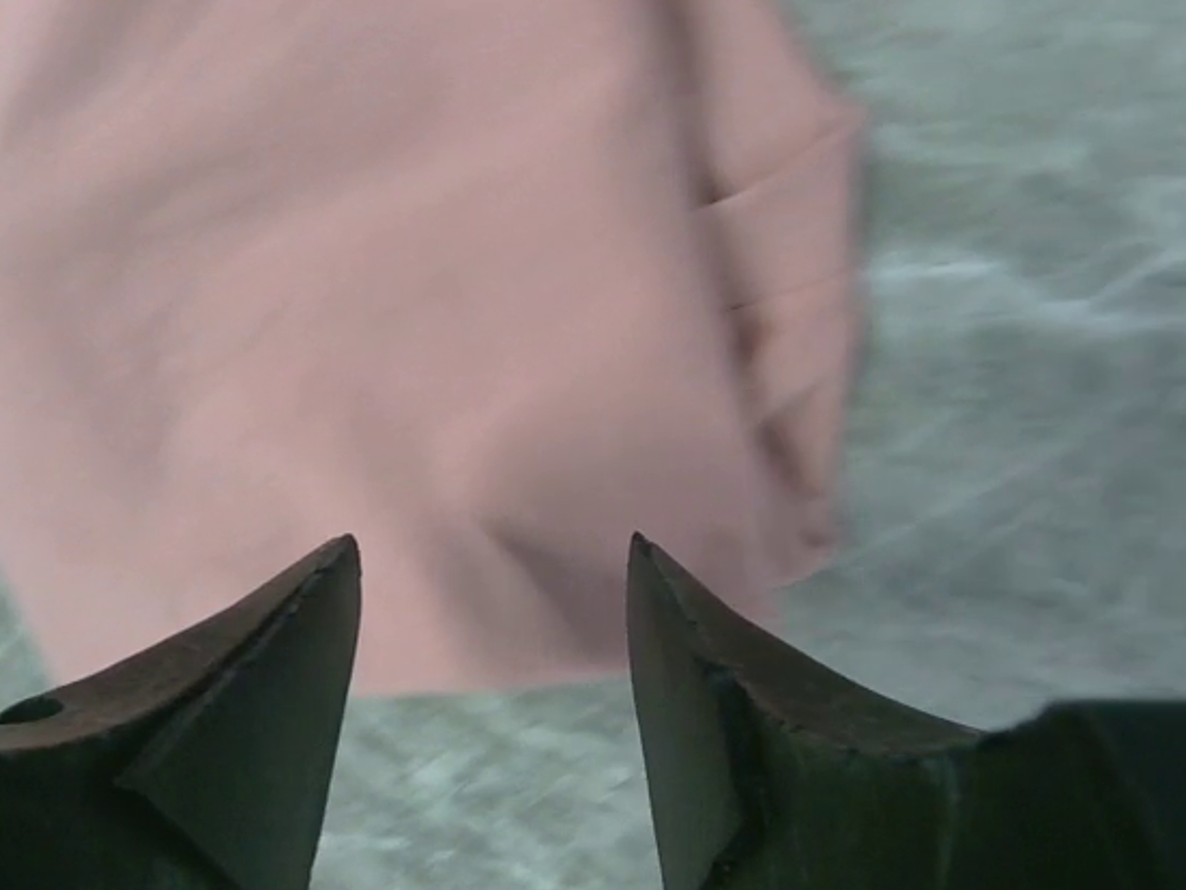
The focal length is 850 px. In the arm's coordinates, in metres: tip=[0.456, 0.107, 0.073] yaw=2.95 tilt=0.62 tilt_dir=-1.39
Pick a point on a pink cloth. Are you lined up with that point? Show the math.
Pink cloth: pixel (439, 252)
Spot straight below the gripper: (531, 501)
Offset right in the picture ≈ -0.020 m
Offset up in the picture ≈ 0.050 m
Picture right, in the arm's axes = (cos(yaw), sin(yaw)) = (cos(2.95), sin(2.95)) = (-0.982, 0.190)
Picture up, in the arm's axes = (-sin(yaw), cos(yaw)) = (-0.190, -0.982)
Move = offset right · picture right + offset up · picture up = -0.020 · (-0.982, 0.190) + 0.050 · (-0.190, -0.982) = (0.010, -0.053) m
New position = tip + move = (0.456, 0.107) + (0.010, -0.053) = (0.466, 0.054) m
Length of the move = √(0.010² + (-0.053)²) = 0.054 m
Lined up (within 0.02 m)? 0.054 ≥ 0.02, so no
